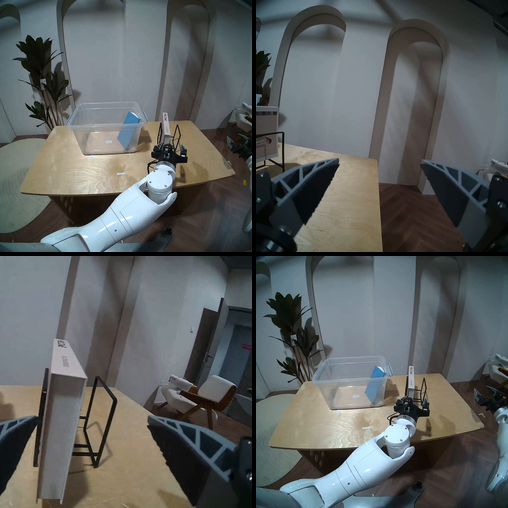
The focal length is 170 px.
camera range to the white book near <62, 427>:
14.7 cm
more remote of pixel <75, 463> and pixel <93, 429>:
pixel <93, 429>
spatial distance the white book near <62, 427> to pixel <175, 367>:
309.2 cm
